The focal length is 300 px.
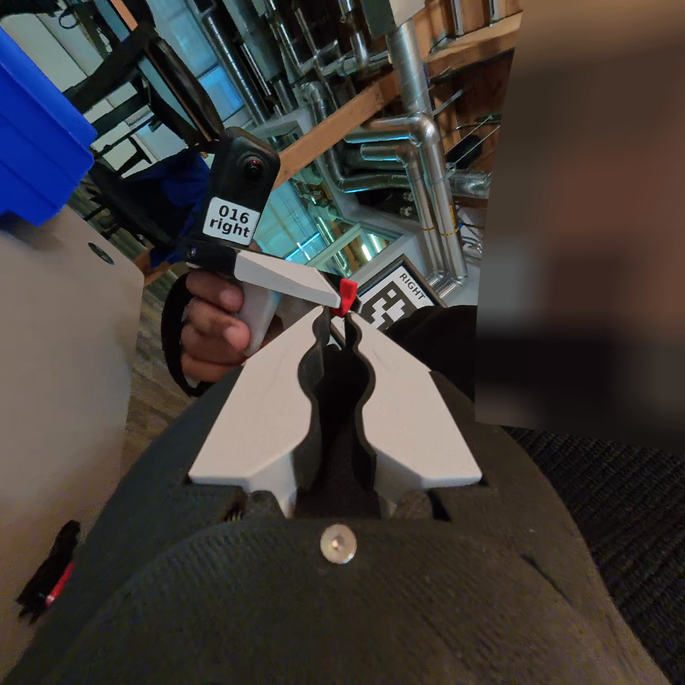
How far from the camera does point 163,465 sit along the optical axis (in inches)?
2.63

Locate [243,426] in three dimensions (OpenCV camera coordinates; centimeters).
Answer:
(-2.5, 2.1, 7.6)

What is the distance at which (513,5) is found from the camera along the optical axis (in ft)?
6.864

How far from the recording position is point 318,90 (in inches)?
130.69

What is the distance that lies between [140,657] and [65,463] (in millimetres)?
171

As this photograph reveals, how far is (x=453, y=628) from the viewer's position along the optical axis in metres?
0.042

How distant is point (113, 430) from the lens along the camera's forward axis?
20.3cm

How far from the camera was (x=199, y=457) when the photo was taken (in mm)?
68

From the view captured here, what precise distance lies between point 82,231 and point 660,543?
2.019 feet

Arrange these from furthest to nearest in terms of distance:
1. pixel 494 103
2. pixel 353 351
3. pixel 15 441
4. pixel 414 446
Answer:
pixel 494 103 → pixel 15 441 → pixel 353 351 → pixel 414 446

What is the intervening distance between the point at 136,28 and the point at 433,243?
8.646ft

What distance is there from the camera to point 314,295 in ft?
0.460

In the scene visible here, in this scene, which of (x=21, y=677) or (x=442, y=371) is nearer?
(x=21, y=677)

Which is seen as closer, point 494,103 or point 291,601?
point 291,601

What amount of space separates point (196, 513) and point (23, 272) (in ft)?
0.987

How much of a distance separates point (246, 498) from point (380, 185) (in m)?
3.923

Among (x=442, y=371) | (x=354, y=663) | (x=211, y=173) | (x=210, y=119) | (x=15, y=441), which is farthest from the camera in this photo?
(x=210, y=119)

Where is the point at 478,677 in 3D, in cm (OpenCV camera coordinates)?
(1.7, 4.2, 3.8)

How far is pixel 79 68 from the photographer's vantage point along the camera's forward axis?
4.430 meters

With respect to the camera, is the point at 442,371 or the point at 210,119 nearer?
the point at 442,371

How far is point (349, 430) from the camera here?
309mm

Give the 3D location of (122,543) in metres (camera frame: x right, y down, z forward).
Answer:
(-0.039, 0.036, 0.054)

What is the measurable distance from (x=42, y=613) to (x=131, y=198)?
2.365 m
